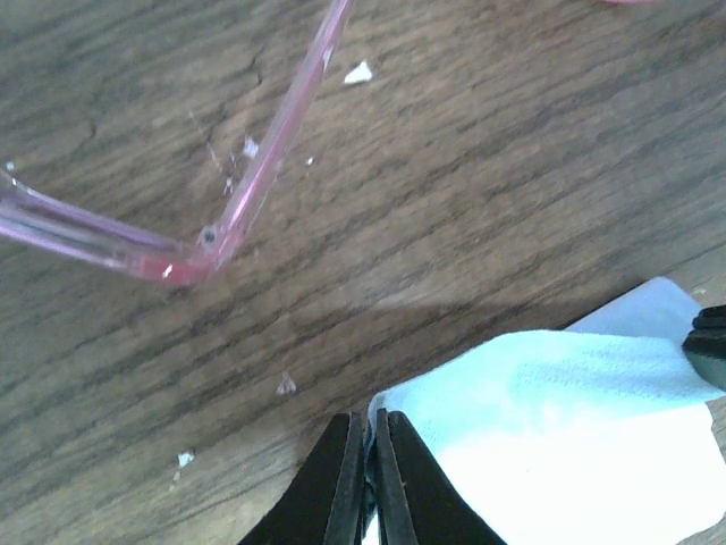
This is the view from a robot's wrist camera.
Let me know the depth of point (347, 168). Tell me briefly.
Around 125 millimeters.

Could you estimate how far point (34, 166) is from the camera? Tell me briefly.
It's roughly 113 millimeters from the lens.

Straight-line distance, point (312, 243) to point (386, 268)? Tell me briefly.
It comes to 22 millimeters.

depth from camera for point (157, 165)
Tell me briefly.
Roughly 117 millimeters.

